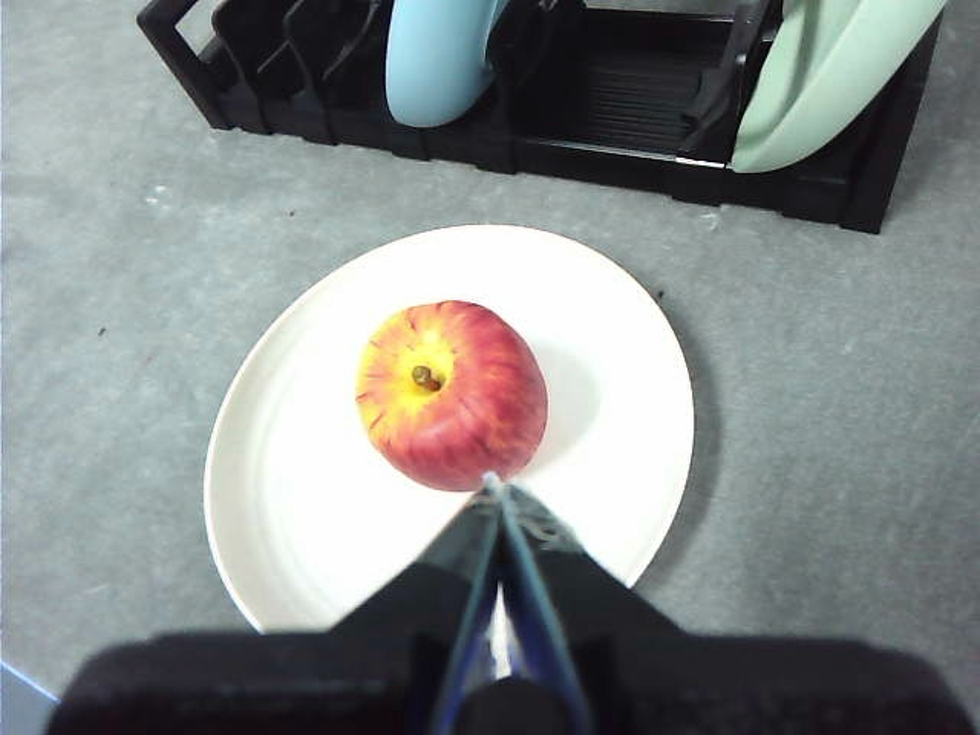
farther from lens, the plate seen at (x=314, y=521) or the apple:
The plate
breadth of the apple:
7 cm
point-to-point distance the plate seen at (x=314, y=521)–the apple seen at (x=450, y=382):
10 cm
